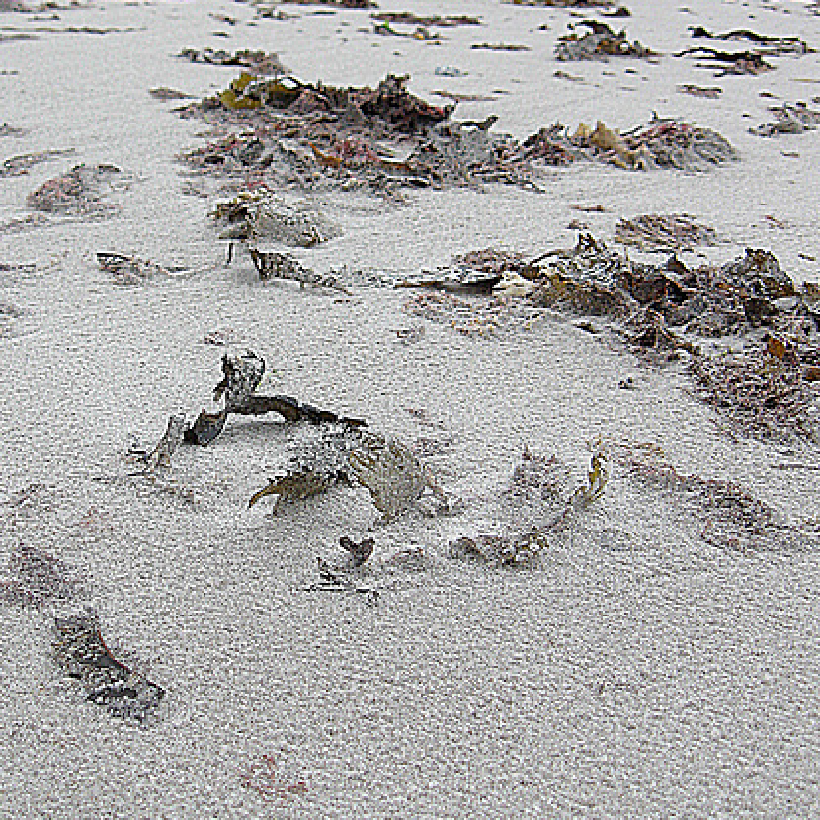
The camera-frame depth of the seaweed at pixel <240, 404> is 1.76 m.
